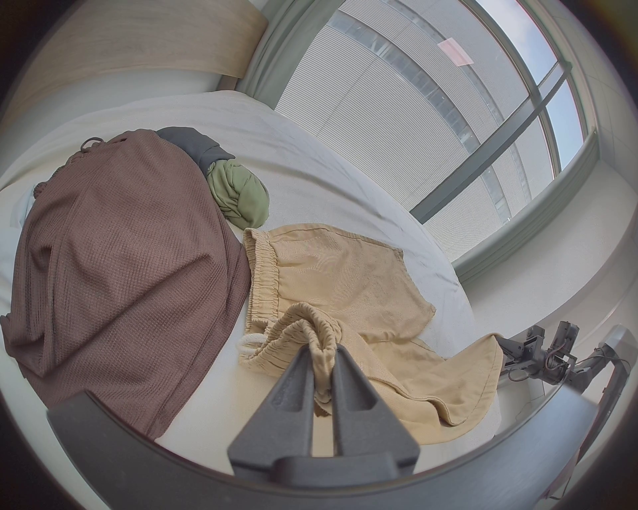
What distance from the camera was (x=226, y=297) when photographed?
6.56 inches

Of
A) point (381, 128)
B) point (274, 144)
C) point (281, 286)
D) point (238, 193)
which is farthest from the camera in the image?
point (381, 128)

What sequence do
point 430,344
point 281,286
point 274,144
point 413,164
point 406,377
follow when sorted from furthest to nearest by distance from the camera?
point 413,164
point 274,144
point 430,344
point 406,377
point 281,286

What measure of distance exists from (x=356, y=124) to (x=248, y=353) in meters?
1.279

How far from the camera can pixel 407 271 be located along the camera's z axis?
50.6 cm

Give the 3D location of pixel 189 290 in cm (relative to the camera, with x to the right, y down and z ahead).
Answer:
(-12.0, 3.2, 13.3)

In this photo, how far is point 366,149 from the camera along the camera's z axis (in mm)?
1056

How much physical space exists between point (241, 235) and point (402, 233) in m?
0.670

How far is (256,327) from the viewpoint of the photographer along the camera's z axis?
16.7 centimetres

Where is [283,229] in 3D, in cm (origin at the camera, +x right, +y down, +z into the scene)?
(-5.9, -4.3, 27.9)

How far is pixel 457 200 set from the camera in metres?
1.134

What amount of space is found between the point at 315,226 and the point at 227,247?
16.8 centimetres

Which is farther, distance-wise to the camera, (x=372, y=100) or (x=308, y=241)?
(x=372, y=100)

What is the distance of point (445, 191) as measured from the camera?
113.3 centimetres

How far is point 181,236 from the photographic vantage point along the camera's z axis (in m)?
0.140

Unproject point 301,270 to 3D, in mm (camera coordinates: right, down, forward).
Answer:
(-23, 18, 216)

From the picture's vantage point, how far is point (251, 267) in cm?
20.3

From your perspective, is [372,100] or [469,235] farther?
[469,235]

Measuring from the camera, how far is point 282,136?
0.575 metres

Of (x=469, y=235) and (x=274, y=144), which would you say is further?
(x=469, y=235)

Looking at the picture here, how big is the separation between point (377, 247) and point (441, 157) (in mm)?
1195

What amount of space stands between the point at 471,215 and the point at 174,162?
186.2 cm

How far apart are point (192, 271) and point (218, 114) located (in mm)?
576
